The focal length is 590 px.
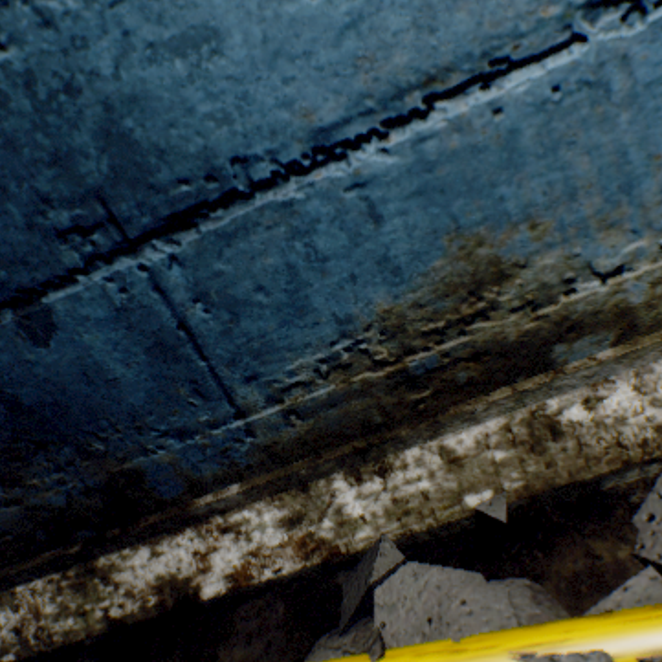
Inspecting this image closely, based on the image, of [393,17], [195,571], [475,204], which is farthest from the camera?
[195,571]

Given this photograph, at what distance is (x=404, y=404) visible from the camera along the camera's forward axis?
93cm

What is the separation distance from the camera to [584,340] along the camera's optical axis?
2.92 feet

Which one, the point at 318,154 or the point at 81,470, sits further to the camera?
the point at 81,470

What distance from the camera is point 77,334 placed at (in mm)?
826

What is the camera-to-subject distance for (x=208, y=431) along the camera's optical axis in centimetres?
93

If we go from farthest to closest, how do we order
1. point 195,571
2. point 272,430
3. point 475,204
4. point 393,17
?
point 195,571
point 272,430
point 475,204
point 393,17

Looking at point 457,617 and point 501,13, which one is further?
point 457,617

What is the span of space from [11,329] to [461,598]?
0.73 m

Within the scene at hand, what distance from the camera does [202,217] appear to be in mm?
750

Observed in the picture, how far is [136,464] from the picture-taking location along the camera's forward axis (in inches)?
37.8

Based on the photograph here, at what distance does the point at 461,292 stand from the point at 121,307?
477 millimetres

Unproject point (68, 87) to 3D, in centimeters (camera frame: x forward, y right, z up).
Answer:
(66, -31, 28)

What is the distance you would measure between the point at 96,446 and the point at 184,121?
0.54 m

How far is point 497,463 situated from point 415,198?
433 millimetres

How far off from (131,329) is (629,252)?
27.4 inches

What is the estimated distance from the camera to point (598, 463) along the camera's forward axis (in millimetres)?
899

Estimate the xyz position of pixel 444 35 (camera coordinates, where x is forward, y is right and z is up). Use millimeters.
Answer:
(664, 125, 331)

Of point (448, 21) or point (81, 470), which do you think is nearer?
point (448, 21)

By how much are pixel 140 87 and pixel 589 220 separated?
1.93 feet

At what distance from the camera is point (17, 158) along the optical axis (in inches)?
27.3

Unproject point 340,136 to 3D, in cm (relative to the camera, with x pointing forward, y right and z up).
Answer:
(71, 1, 24)

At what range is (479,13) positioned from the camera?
0.66 metres
